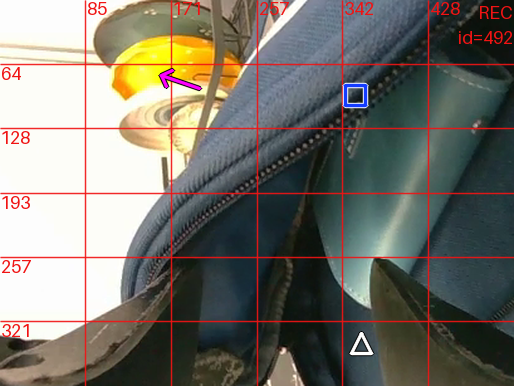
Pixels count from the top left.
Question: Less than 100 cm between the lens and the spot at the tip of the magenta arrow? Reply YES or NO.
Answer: YES.

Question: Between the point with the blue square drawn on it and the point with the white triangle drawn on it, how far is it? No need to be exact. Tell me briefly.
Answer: 14 cm

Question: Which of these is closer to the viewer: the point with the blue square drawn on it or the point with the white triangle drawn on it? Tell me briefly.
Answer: The point with the blue square drawn on it, it seems.

